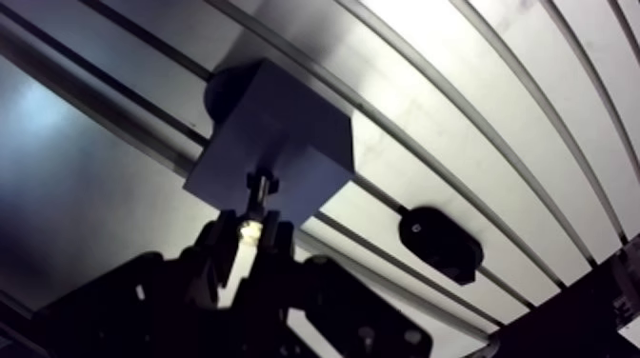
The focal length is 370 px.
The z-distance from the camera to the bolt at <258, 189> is 193 mm.
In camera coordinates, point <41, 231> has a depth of 344 mm.
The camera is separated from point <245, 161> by 200 mm.
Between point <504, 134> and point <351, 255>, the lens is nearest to point <504, 134>.
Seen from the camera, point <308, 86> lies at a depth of 241 mm.
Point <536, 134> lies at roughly 251 mm from the camera.
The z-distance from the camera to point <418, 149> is 278 mm.
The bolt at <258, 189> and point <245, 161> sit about 19 mm from each other.
